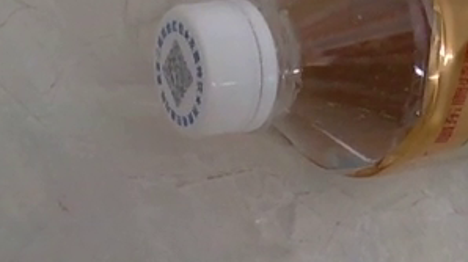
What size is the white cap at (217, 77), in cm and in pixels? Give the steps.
Real size ≈ 2.8 cm
Edges: (209, 3), (223, 132)
Apparent size = sqrt((223 - 209)^2 + (132 - 3)^2) = 130 px
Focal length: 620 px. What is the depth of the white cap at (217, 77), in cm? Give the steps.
Depth = focal length * real size / apparent size = 620 * 2.8 / 130 = 13.4 cm
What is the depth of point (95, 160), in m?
0.16
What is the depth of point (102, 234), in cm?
15.8
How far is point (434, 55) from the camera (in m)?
0.13
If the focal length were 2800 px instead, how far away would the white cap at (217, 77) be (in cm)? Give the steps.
Depth = focal length * real size / apparent size = 2800 * 2.8 / 130 = 60.3 cm
